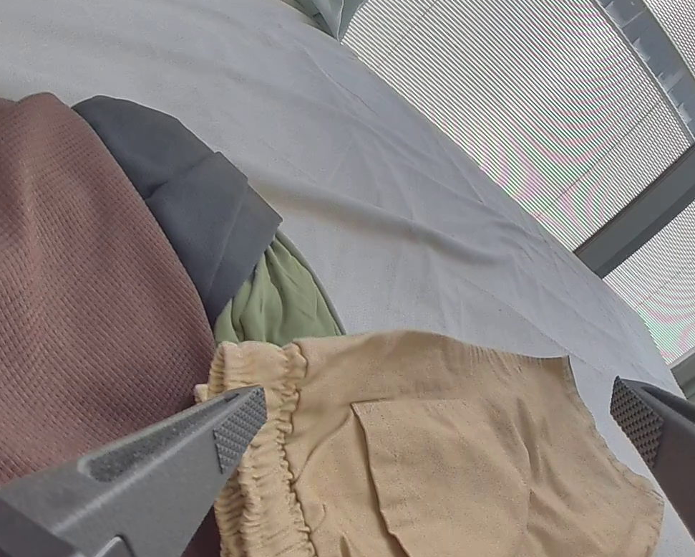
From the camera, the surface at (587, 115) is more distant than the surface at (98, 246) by eighty-four centimetres.
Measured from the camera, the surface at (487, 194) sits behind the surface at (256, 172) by fifty-four centimetres.
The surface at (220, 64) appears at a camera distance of thirty-nine centimetres.
